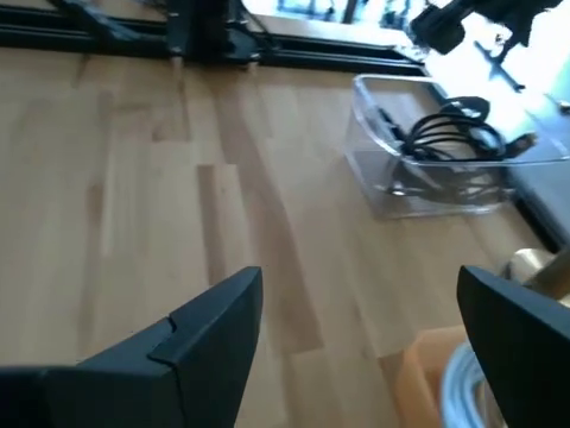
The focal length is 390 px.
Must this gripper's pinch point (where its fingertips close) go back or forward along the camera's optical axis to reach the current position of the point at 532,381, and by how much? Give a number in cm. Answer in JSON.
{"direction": "back", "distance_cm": 3.8}

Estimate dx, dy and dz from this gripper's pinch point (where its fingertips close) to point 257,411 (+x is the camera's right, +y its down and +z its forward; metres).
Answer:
(-0.044, 0.129, 0.183)

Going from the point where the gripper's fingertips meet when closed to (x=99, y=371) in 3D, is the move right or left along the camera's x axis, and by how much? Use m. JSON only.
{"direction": "left", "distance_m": 0.044}

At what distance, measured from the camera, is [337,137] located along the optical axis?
52.8cm

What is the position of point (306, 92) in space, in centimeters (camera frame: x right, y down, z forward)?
(3.5, -18.6, 58.7)

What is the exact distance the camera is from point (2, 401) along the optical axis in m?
0.038

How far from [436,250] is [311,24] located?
0.520 m

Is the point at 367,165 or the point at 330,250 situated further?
the point at 367,165

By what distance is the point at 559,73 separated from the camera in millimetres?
3036

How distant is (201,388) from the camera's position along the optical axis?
69mm

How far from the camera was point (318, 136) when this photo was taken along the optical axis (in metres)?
0.522

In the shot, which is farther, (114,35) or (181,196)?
(114,35)

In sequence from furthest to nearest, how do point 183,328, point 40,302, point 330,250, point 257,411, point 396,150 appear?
point 330,250 > point 396,150 > point 40,302 > point 257,411 > point 183,328

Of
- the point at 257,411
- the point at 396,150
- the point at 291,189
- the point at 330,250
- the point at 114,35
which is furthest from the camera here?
the point at 114,35

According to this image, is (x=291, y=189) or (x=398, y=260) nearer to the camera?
(x=398, y=260)

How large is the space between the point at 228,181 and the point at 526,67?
3.566m

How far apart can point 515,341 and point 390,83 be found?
0.650 meters

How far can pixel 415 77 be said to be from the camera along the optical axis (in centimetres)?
67.7

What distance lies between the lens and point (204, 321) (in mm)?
74

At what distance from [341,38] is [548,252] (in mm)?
515

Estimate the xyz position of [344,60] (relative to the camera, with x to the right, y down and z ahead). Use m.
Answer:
(0.103, -0.262, 0.645)

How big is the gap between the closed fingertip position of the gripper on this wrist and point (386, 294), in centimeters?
28.5

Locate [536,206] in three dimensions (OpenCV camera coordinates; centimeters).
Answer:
(33.3, -1.0, 47.2)

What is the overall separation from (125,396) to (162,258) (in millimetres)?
330

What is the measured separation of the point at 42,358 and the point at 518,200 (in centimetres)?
53.9

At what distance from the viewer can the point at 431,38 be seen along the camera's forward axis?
0.338 metres

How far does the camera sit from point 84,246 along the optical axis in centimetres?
36.0
